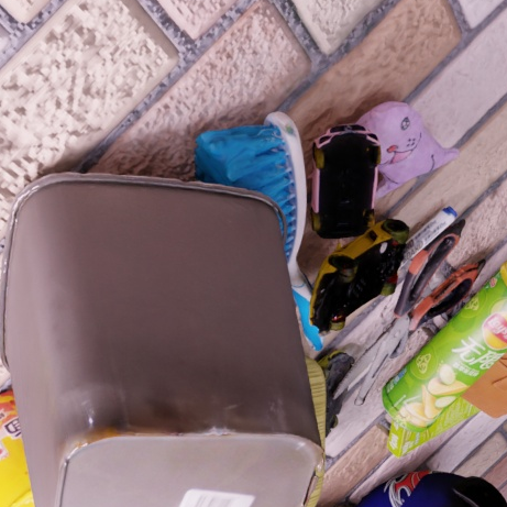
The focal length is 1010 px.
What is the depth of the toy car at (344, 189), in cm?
82.2
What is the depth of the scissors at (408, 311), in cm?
103.7
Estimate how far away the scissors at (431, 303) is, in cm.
105.6
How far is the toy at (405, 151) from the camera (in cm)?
84.0
